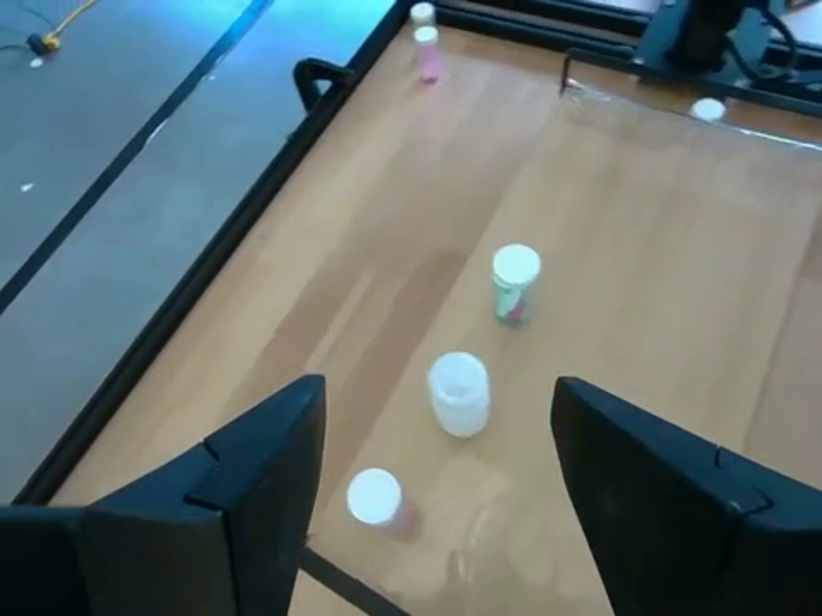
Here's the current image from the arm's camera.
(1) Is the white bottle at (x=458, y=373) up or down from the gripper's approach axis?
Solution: down
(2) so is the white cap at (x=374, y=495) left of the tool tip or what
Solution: yes
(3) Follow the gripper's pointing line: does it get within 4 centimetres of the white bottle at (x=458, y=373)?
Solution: no
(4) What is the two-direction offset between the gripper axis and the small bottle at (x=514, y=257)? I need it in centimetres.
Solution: 6.1 centimetres right, then 2.3 centimetres down
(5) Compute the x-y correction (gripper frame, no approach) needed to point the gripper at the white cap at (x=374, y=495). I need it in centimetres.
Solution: 1.8 centimetres left, then 12.1 centimetres down
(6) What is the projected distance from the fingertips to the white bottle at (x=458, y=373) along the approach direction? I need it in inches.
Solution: 6.6 inches
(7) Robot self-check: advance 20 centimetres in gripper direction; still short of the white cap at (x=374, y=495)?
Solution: no
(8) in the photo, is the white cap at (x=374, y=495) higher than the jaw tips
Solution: no
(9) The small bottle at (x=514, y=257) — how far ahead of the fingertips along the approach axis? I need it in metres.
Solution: 0.213 metres
